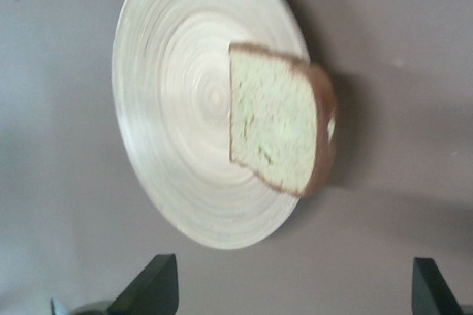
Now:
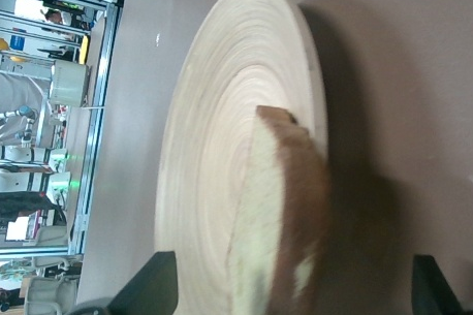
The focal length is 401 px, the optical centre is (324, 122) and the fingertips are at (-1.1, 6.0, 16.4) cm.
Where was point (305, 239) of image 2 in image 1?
[329, 109]
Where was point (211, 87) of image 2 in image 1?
[155, 35]
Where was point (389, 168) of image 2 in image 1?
[342, 68]
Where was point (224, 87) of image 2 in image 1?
[171, 33]
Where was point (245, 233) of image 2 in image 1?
[262, 128]
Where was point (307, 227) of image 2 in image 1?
[328, 103]
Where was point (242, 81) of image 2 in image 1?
[191, 25]
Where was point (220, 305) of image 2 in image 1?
[225, 194]
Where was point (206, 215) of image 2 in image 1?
[181, 139]
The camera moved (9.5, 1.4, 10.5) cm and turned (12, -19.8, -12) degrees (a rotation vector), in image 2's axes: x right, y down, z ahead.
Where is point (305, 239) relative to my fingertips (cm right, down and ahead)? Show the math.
In image 1: (329, 109)
Lens distortion: small
Corrected for the turn = (329, 109) rotated by (-12, 19.8, 12) degrees = (468, 213)
Shift in x = 468 - 305 = 163 px
Pixels from centre = 468 - 324 = 144 px
Depth = (focal length × move right - pixels from centre × move ahead) / shift = (401 × 9.5 - 144 × 10.5) / 163 = (3809.5 - 1512) / 163 = 2297.5 / 163 = 14.1 cm
Right of the camera = (x - centre x) × depth / focal length = (305 - 324) × 14.1 / 401 = -0.7 cm
Down from the camera = (y - centre y) × depth / focal length = (239 - 122) × 14.1 / 401 = 4.1 cm
From the fingertips = (right, down, depth) - fingertips = (-0.7, 4.1, 14.1) - (-1.1, 6.0, 16.4) = (0.4, -1.9, -2.3) cm
Between the fingers? no
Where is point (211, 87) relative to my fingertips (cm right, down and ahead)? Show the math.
In image 1: (155, 35)
Lens distortion: small
Corrected for the turn = (155, 35) rotated by (-12, 19.8, 12) degrees = (315, 107)
Shift in x = 315 - 211 = 104 px
Pixels from centre = 315 - 324 = -9 px
Depth = (focal length × move right - pixels from centre × move ahead) / shift = (401 × 9.5 - (-9) × 10.5) / 104 = (3809.5 - (-94.5)) / 104 = 3904 / 104 = 37.5 cm
Right of the camera = (x - centre x) × depth / focal length = (211 - 324) × 37.5 / 401 = -10.6 cm
Down from the camera = (y - centre y) × depth / focal length = (87 - 122) × 37.5 / 401 = -3.3 cm
From the fingertips = (right, down, depth) - fingertips = (-10.6, -3.3, 37.5) - (-1.1, 6.0, 16.4) = (-9.5, -9.3, 21.1) cm
Between the fingers? no
